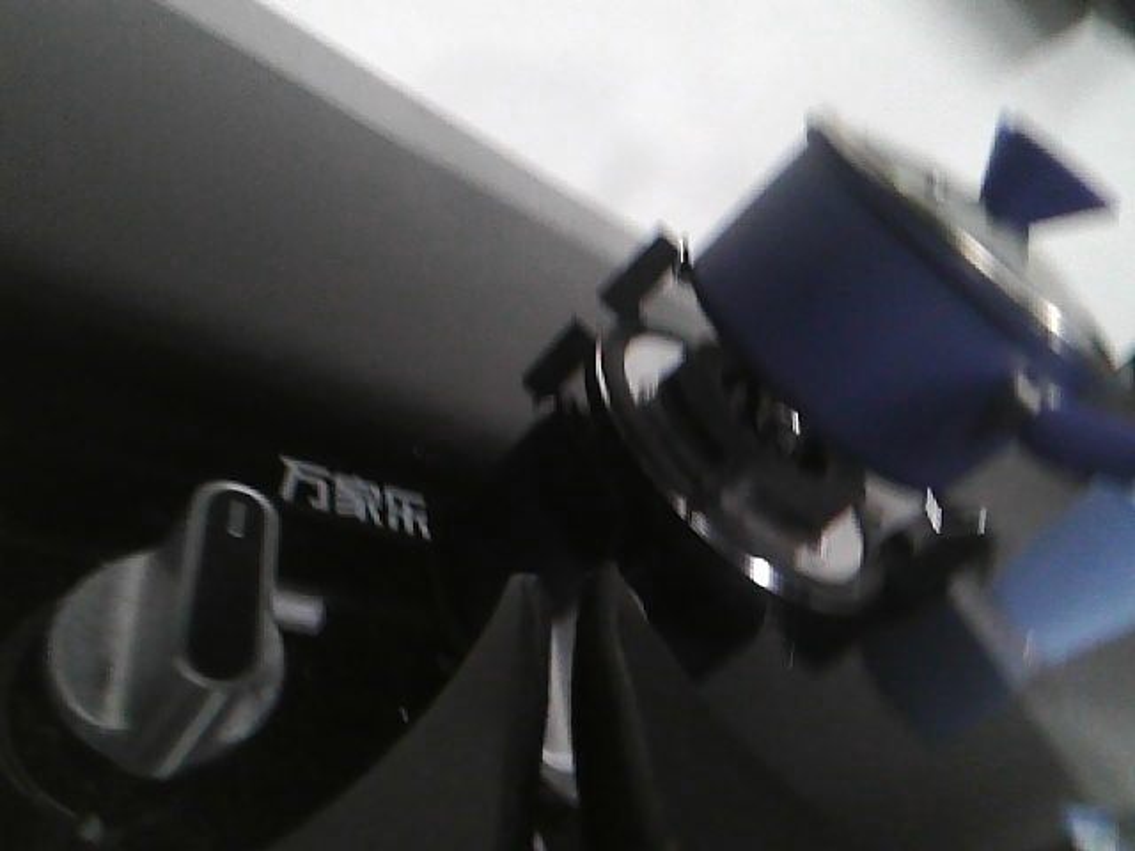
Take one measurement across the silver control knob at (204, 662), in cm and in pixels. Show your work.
Actual size ≈ 4.0 cm
Opposite edges: (125, 559), (256, 729)
Apparent size = √((256 − 125)² + (729 − 559)²) = 215 px
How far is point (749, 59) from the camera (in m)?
0.565
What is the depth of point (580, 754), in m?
0.090
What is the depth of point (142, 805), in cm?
15.4
